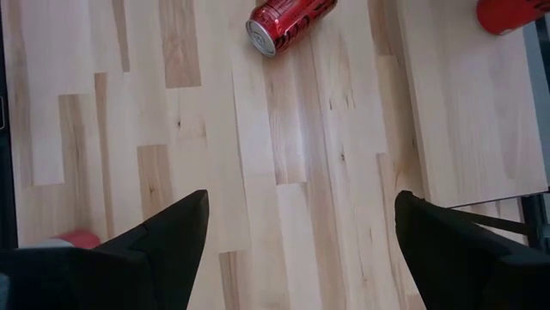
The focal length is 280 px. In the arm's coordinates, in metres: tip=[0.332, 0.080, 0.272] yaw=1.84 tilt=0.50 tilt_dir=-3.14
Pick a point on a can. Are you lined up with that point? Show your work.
Can: at (281, 20)
Going straight down, the gripper lands at: (257, 193)
Gap right in the image ~ 0.023 m
Gap up in the image ~ 0.211 m
Image right, in the arm's axes = (cos(yaw), sin(yaw)) = (cos(1.84), sin(1.84)) = (-0.266, 0.964)
Image up, in the arm's axes = (-sin(yaw), cos(yaw)) = (-0.964, -0.266)
Move = gap right * image right + gap up * image up = 0.023 * (-0.266, 0.964) + 0.211 * (-0.964, -0.266) = (-0.210, -0.034) m
Goal = tip + move = (0.332, 0.080) + (-0.210, -0.034) = (0.122, 0.046) m
Distance to move = sqrt((-0.210)**2 + (-0.034)**2) = 0.213 m
Lined up (within 0.02 m)? 0.213 >= 0.02, so no
